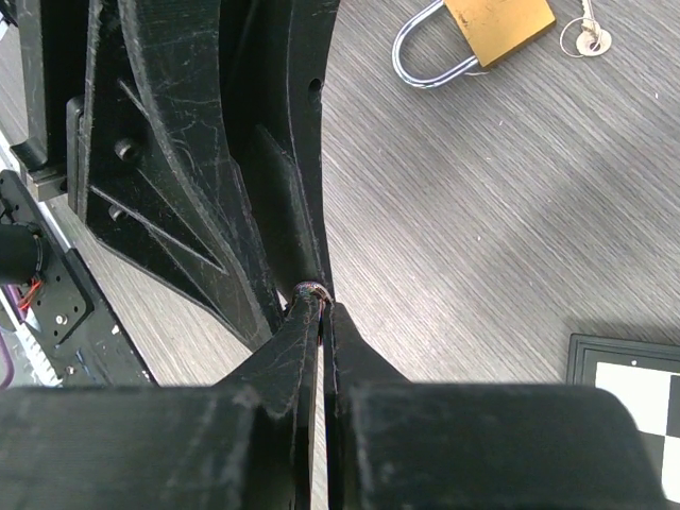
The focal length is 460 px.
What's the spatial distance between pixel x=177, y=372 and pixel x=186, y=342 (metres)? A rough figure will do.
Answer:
Approximately 0.03 m
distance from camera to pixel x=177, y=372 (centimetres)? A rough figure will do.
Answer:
Approximately 42 cm
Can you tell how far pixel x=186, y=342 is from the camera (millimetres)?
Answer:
Approximately 412 mm
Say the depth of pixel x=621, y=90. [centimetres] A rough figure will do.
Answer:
Approximately 28 cm
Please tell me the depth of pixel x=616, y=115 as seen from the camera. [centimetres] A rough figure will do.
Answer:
Approximately 29 cm
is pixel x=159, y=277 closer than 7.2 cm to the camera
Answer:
No
